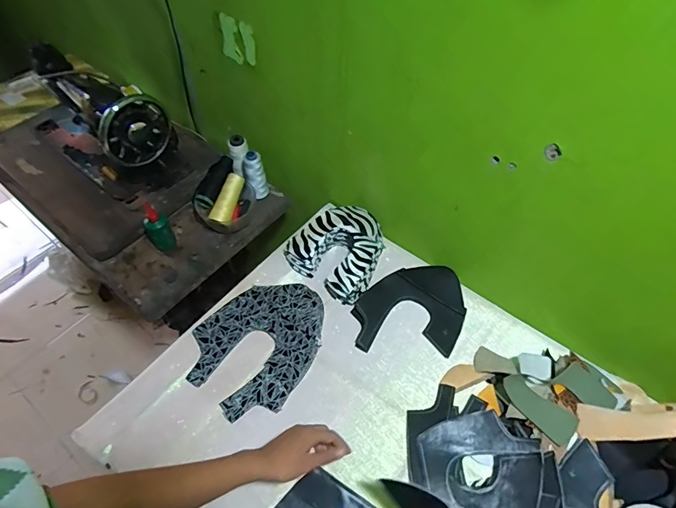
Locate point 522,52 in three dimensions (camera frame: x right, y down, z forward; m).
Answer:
(0.208, -0.227, 0.465)

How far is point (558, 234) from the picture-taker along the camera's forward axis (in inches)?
22.52

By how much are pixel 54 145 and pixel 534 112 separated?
1.03 m

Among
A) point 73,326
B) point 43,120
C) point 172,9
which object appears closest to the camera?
point 172,9

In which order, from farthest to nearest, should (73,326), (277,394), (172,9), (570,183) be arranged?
(73,326) → (172,9) → (277,394) → (570,183)

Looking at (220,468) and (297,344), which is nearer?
(220,468)

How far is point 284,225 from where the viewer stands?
44.26 inches

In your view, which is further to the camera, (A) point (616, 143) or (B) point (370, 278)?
(B) point (370, 278)

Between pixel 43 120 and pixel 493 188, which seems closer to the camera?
pixel 493 188

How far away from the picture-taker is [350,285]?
73.4cm

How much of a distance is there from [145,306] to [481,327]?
0.61 meters

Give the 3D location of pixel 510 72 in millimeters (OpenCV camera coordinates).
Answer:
(206, -216, 493)

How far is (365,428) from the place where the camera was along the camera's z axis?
0.64 metres

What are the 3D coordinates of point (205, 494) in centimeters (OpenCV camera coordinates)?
(-14.4, 26.0, 44.6)

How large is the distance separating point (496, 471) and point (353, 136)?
57.3 centimetres

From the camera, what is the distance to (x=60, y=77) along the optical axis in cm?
84.8

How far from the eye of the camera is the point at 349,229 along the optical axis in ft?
2.57

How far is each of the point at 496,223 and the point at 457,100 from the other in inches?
7.76

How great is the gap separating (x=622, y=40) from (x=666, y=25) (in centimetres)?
3.3

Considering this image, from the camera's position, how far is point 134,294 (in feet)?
2.54

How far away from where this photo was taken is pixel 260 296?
0.73 metres

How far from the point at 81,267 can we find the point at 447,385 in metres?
1.39

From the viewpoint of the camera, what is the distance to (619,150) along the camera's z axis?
1.510 ft
